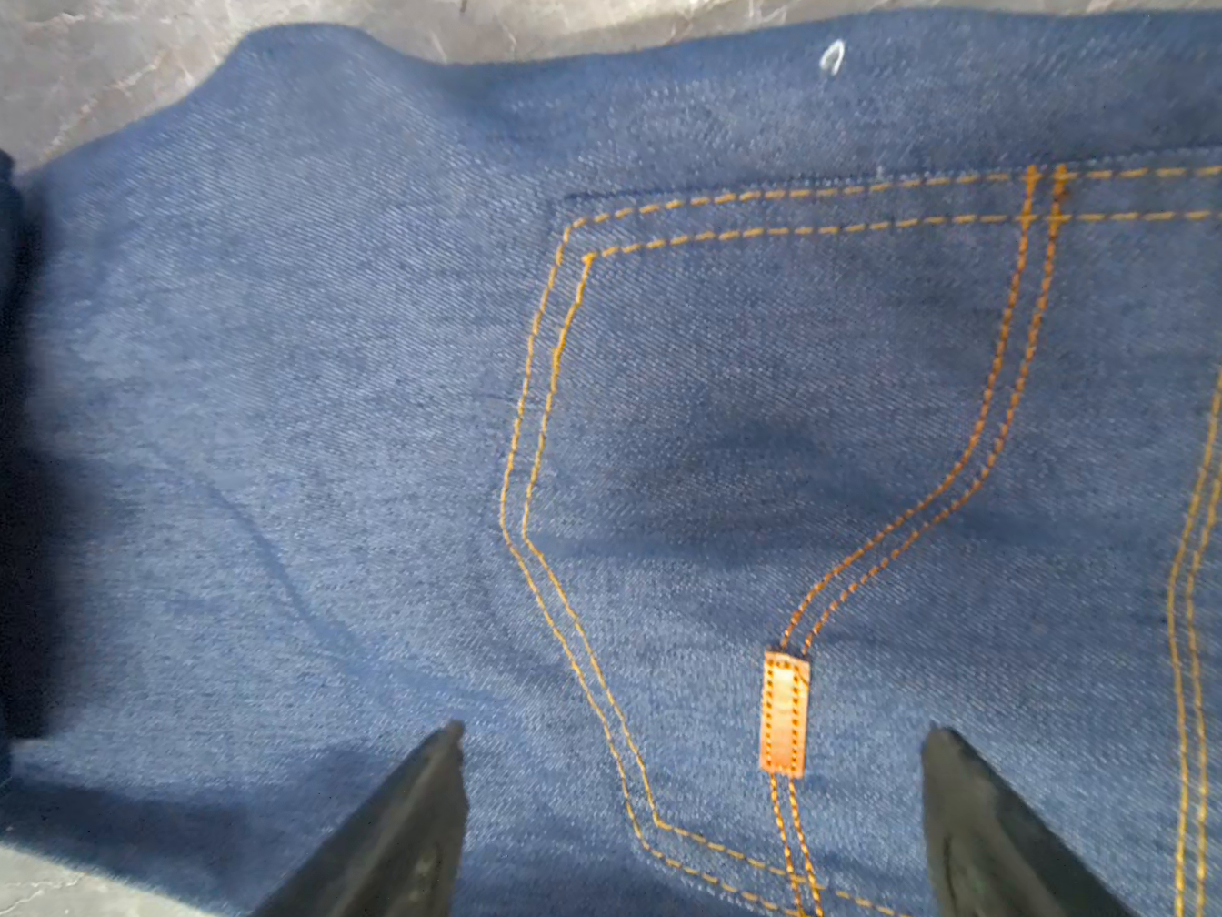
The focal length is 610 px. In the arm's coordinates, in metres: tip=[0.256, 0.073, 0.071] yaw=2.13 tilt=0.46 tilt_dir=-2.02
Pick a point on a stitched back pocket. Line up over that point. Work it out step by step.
Stitched back pocket: at (902, 433)
Going straight down, the gripper lands at: (726, 651)
Offset right in the picture: about 0.034 m
Offset up in the picture: about 0.046 m
Picture right, in the arm's axes = (cos(yaw), sin(yaw)) = (cos(2.13), sin(2.13)) = (-0.531, 0.848)
Picture up, in the arm's axes = (-sin(yaw), cos(yaw)) = (-0.848, -0.531)
Move = offset right * picture right + offset up * picture up = 0.034 * (-0.531, 0.848) + 0.046 * (-0.848, -0.531) = (-0.057, 0.004) m
Target = tip + move = (0.256, 0.073) + (-0.057, 0.004) = (0.199, 0.077) m
Length of the move = sqrt((-0.057)^2 + 0.004^2) = 0.057 m
Lined up to begin with (within 0.02 m)? 0.057 >= 0.02, so no
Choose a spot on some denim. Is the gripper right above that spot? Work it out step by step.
Denim: at (1005, 365)
Going straight down, the gripper lands at: (726, 651)
Offset right in the picture: about 0.053 m
Offset up in the picture: about 0.058 m
Picture right, in the arm's axes = (cos(yaw), sin(yaw)) = (cos(2.13), sin(2.13)) = (-0.531, 0.848)
Picture up, in the arm's axes = (-sin(yaw), cos(yaw)) = (-0.848, -0.531)
Move = offset right * picture right + offset up * picture up = 0.053 * (-0.531, 0.848) + 0.058 * (-0.848, -0.531) = (-0.077, 0.014) m
Target = tip + move = (0.256, 0.073) + (-0.077, 0.014) = (0.179, 0.087) m
Length of the move = sqrt((-0.077)^2 + 0.014^2) = 0.078 m
Lined up (within 0.02 m)? 0.078 >= 0.02, so no
